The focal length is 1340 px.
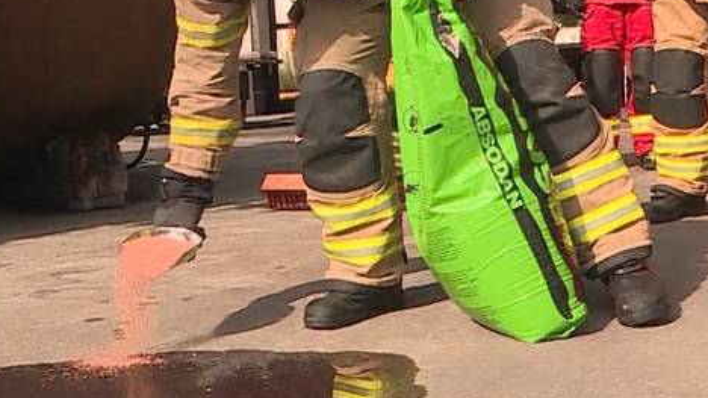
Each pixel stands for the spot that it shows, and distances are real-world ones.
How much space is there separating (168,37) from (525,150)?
3585 mm

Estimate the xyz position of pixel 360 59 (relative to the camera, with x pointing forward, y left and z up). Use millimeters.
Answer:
(3759, -20, 392)

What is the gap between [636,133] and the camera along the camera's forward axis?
7042 millimetres

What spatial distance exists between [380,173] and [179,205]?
0.58 metres

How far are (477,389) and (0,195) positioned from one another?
4689 mm

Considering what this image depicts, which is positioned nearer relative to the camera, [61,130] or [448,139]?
[448,139]

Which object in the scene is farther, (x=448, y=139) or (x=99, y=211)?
(x=99, y=211)

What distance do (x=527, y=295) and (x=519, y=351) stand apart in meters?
0.14

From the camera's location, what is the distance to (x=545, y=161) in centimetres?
348

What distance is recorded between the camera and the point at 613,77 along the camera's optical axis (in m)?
7.15

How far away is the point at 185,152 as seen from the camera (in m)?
3.69

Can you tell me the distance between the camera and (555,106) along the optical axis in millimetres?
3519

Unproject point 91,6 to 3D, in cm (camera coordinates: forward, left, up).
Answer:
(610, 119, 87)

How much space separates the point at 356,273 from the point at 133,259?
0.61 meters

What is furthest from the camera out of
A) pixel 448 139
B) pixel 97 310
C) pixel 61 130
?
pixel 61 130

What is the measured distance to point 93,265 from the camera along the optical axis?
5.02 m

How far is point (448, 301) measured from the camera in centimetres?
396

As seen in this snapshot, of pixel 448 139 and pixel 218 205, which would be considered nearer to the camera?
pixel 448 139

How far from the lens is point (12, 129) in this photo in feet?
20.6

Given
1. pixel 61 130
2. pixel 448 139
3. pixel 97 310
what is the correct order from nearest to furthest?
pixel 448 139
pixel 97 310
pixel 61 130

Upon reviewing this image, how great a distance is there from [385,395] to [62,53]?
360cm

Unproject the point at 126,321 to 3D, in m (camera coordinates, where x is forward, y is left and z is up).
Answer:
(3.95, 0.66, -0.36)

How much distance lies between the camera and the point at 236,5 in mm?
3758
